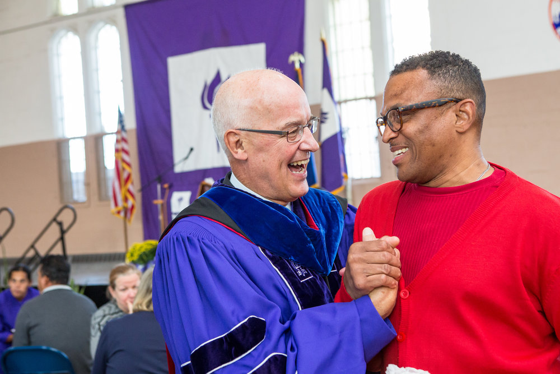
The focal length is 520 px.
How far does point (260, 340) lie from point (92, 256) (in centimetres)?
1048

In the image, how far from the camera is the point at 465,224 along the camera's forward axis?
1359 millimetres

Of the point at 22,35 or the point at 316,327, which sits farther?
the point at 22,35

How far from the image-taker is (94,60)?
11.5 metres

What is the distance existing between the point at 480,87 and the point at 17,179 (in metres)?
12.2

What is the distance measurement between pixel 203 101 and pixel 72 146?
12.4 feet

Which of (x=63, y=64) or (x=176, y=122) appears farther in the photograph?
(x=63, y=64)

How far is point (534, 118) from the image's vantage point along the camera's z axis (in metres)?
7.79

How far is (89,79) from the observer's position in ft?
37.6

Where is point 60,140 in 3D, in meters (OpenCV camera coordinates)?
(-4.92, -1.04, 11.52)

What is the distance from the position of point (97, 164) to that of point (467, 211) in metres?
10.8

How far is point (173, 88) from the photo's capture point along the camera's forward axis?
32.0ft

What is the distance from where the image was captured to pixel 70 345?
3773mm

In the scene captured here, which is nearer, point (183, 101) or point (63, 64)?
point (183, 101)

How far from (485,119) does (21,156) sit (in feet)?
32.1

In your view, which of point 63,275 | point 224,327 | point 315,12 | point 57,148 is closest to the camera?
point 224,327

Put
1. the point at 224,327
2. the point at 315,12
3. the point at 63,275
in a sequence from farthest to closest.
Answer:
the point at 315,12 > the point at 63,275 > the point at 224,327

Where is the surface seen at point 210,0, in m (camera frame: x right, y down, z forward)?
(-1.28, -3.42, 9.45)

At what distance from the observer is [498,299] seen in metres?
1.26

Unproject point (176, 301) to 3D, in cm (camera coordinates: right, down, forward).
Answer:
(-31, 34, 154)

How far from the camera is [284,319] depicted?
62.4 inches

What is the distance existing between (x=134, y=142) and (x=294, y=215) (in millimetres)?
9242

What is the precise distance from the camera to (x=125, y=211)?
9.43m
